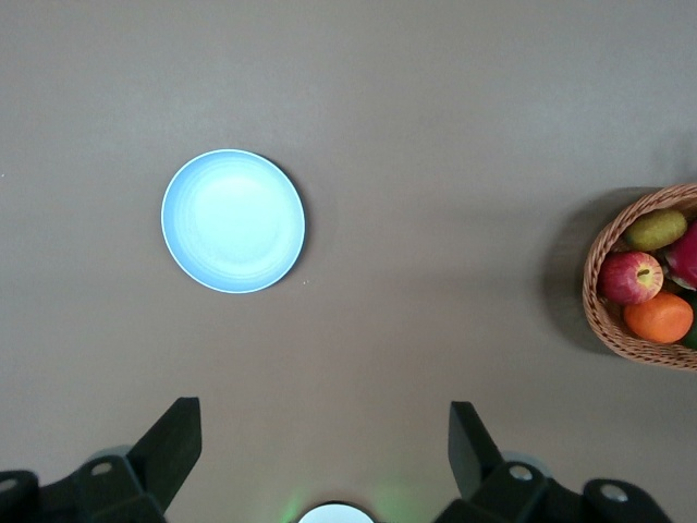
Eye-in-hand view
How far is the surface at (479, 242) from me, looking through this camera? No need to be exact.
60 centimetres
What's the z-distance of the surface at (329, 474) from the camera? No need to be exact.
70 centimetres
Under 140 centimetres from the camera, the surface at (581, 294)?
yes
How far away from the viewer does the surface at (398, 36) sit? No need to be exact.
55 centimetres
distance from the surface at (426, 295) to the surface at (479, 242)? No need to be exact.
11 centimetres
